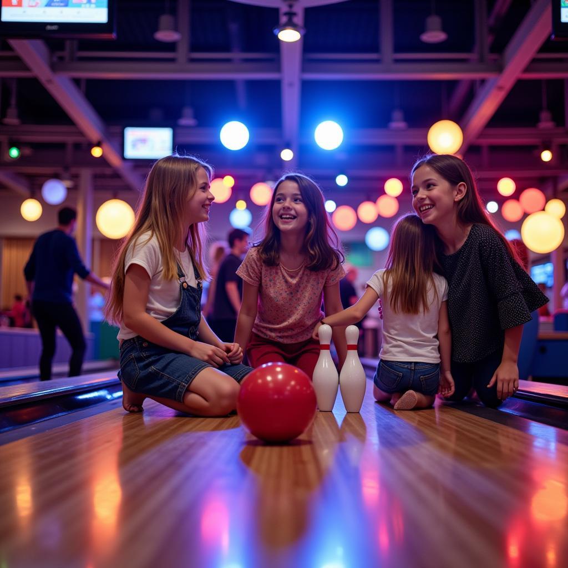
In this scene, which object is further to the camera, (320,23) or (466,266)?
(320,23)

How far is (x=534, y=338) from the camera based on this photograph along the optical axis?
421cm

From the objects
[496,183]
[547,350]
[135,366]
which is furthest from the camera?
[496,183]

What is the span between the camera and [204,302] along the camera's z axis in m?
7.71

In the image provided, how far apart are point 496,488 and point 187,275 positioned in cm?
145

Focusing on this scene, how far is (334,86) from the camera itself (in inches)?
315

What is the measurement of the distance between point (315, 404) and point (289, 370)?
0.39 feet

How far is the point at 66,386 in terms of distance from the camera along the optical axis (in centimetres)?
263

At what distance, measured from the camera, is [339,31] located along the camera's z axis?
267 inches

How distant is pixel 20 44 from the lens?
545 centimetres

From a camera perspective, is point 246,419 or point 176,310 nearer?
point 246,419

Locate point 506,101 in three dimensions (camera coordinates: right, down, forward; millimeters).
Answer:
(3118, -2559, 8383)

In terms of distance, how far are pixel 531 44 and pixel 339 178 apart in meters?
3.84

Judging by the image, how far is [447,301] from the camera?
249 centimetres

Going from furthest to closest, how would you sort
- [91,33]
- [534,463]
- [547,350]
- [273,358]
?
[547,350] > [91,33] > [273,358] > [534,463]

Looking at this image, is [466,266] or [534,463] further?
[466,266]

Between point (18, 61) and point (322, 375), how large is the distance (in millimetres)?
5404

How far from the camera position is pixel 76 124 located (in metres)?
8.64

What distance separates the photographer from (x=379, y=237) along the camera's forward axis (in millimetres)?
9188

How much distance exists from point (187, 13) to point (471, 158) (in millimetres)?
5352

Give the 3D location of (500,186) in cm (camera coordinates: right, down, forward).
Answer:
(271, -122, 749)

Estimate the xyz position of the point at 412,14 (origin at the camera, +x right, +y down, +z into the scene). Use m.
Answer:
(1.41, -2.94, 6.54)

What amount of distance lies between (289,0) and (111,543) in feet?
13.3
